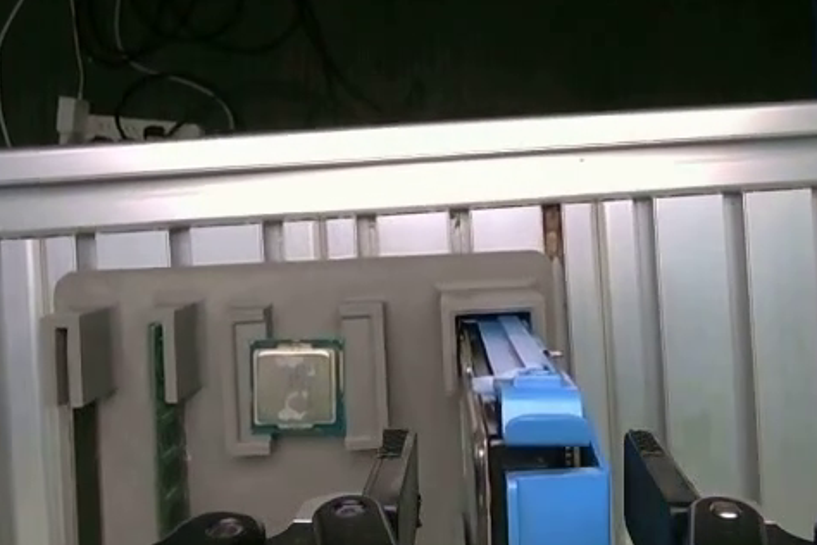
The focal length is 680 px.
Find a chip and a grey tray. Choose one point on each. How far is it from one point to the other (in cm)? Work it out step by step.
Chip: pixel (295, 385), depth ~ 26.9 cm
Grey tray: pixel (362, 278), depth ~ 28.3 cm
Offset in the image plane ~ 4.7 cm
Depth offset = 28.3 - 26.9 = 1.4 cm
Straight-line distance = sqrt(offset in the image plane**2 + depth offset**2) = sqrt(4.7**2 + 1.4**2) = 4.9 cm
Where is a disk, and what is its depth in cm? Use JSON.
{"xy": [536, 400], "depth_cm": 14.3}
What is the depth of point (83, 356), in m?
0.26
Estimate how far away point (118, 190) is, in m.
0.29
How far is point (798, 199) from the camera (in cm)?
29.9
